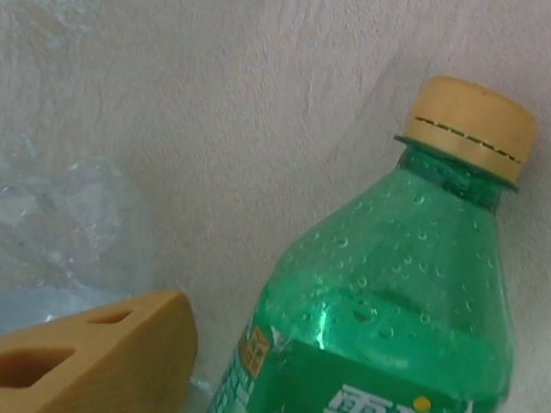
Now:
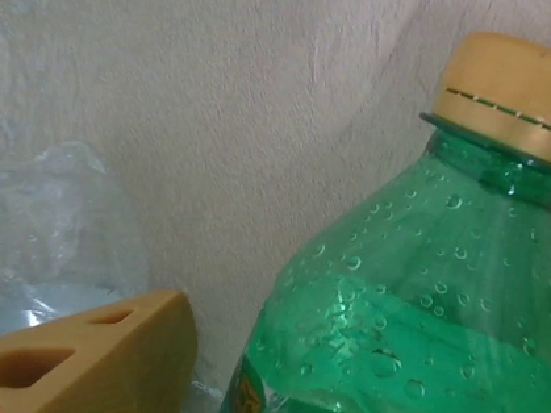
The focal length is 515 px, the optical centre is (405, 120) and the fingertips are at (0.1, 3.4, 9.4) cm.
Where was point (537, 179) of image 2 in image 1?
[480, 184]
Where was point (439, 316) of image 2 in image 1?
[405, 279]
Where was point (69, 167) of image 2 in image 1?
[99, 176]
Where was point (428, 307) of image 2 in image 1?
[397, 272]
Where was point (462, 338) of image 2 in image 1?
[422, 297]
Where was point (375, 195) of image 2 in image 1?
[358, 196]
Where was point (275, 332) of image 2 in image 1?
[281, 292]
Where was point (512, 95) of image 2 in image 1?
[462, 121]
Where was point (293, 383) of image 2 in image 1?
[296, 327]
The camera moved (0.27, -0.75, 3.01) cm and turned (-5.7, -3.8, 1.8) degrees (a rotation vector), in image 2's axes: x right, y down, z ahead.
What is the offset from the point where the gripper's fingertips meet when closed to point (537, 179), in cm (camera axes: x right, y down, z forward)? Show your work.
In image 1: (480, 184)
Lens distortion: small
Corrected for the turn = (480, 184) rotated by (5.7, 3.8, -1.8) degrees = (516, 130)
Shift in y = 130 − 179 = -49 px
Pixels from centre = 130 − 120 = 10 px
Depth = (focal length × move down − pixels from centre × move ahead) / shift = (515 × (-0.75) − 10 × 3.01) / (-49) = (-386.25 − 30.1) / (-49) = -416.35 / (-49) = 8.5 cm
Right of the camera = (x − centre x) × depth / focal length = (537 − 405) × 8.5 / 515 = 2.2 cm
Down from the camera = (y − centre y) × depth / focal length = (179 − 120) × 8.5 / 515 = 1.0 cm
Offset = (right, down, depth) − fingertips = (2.2, 1.0, 8.5) − (0.1, 3.4, 9.4) = (2.1, -2.4, -0.9) cm
If I closed now, would that point be between the fingertips? no
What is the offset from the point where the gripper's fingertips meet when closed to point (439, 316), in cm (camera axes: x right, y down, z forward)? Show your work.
In image 1: (405, 279)
Lens distortion: small
Corrected for the turn = (405, 279) rotated by (5.7, 3.8, -1.8) degrees = (443, 224)
Shift in y = 224 − 316 = -92 px
Pixels from centre = 224 − 120 = 104 px
Depth = (focal length × move down − pixels from centre × move ahead) / shift = (515 × (-0.75) − 104 × 3.01) / (-92) = (-386.25 − 313.04) / (-92) = -699.29 / (-92) = 7.6 cm
Right of the camera = (x − centre x) × depth / focal length = (439 − 405) × 7.6 / 515 = 0.5 cm
Down from the camera = (y − centre y) × depth / focal length = (316 − 120) × 7.6 / 515 = 2.9 cm
Offset = (right, down, depth) − fingertips = (0.5, 2.9, 7.6) − (0.1, 3.4, 9.4) = (0.4, -0.5, -1.8) cm
If I closed now, would that point be between the fingertips? maybe
